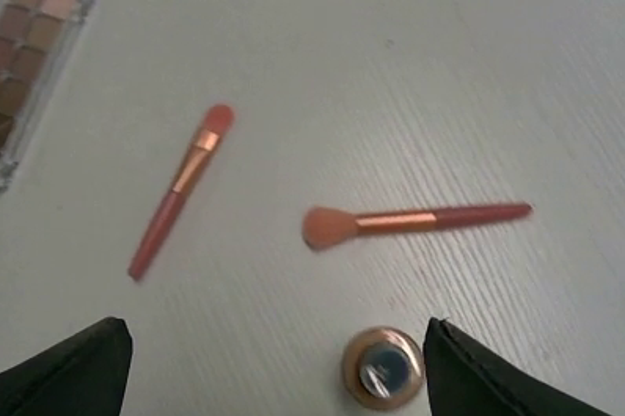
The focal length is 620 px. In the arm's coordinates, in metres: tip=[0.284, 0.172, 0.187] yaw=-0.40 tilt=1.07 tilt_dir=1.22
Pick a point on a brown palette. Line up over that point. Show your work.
Brown palette: at (8, 77)
Spot straight below the gripper: (316, 359)
Gap right in the image ≈ -0.182 m
Gap up in the image ≈ 0.162 m
Image right, in the arm's axes = (cos(yaw), sin(yaw)) = (cos(-0.40), sin(-0.40)) = (0.921, -0.389)
Image up, in the arm's axes = (-sin(yaw), cos(yaw)) = (0.389, 0.921)
Move = gap right · image right + gap up · image up = -0.182 · (0.921, -0.389) + 0.162 · (0.389, 0.921) = (-0.105, 0.220) m
New position = tip + move = (0.284, 0.172) + (-0.105, 0.220) = (0.179, 0.392) m
Distance to move = √((-0.105)² + 0.220²) = 0.244 m
Lined up before moving (within 0.02 m)? 0.244 ≥ 0.02, so no
